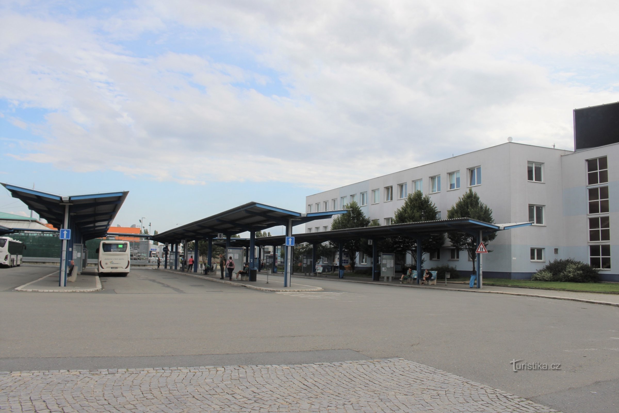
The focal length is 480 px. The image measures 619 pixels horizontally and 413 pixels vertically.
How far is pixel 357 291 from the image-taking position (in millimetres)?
24578

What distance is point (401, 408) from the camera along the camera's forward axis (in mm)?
5133

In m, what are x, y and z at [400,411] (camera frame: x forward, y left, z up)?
(5.04, -0.96, -2.17)

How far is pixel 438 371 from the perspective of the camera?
6781mm

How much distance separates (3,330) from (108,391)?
4.94 meters

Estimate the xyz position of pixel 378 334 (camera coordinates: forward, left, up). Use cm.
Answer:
(988, -144, -266)

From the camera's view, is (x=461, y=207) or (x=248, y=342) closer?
(x=248, y=342)

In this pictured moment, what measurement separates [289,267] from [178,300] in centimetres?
1083

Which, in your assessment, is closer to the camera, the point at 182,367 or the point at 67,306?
the point at 182,367

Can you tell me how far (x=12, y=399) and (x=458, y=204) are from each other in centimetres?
3635

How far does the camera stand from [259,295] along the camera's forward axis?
20094 millimetres

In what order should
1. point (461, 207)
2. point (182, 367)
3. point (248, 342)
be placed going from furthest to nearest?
point (461, 207) > point (248, 342) > point (182, 367)

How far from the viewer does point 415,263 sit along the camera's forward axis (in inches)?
1863

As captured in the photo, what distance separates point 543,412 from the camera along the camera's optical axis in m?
5.14

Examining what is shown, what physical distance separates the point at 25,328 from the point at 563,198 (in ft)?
130

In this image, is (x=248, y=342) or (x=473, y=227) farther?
(x=473, y=227)

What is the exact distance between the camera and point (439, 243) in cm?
4184

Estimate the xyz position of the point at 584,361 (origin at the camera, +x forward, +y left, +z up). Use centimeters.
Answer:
(769, -445, -251)

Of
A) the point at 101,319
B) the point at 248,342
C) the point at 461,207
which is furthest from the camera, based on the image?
the point at 461,207

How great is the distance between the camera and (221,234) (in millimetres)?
39281

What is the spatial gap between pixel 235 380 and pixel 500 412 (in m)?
3.10

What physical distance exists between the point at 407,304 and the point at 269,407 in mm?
12450

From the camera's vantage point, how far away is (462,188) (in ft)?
137
